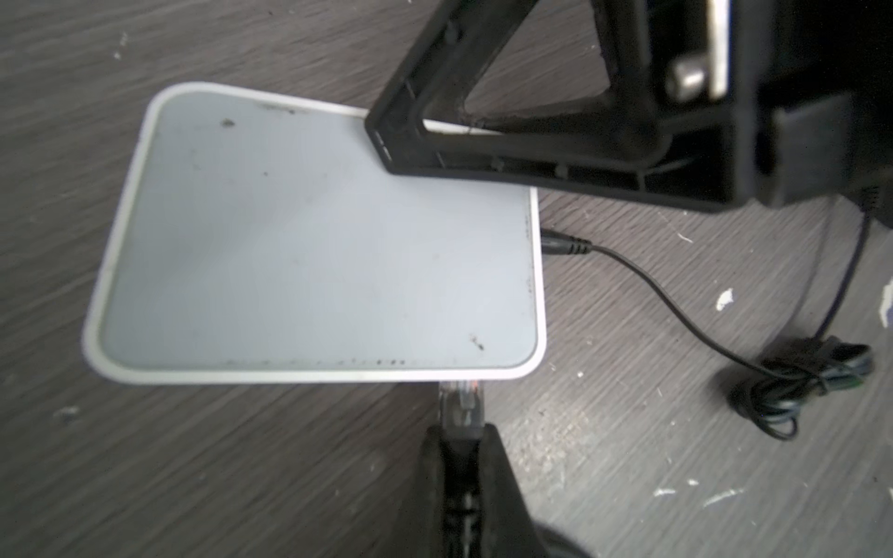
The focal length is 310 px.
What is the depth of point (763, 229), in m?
0.152
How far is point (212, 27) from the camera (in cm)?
10.6
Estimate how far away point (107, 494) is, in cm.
7.9
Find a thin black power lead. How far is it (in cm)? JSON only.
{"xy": [563, 241], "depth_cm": 12.2}
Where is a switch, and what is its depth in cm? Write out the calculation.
Position in the image: (314, 232)
Edges: (110, 234), (539, 229)
Span in pixels = √((539 − 110)² + (234 − 229)²) = 429 px
True span ≈ 11.3 cm
Distance from the camera = focal length × true span ÷ span in pixels = 310 × 11.3 ÷ 429 = 8.2 cm
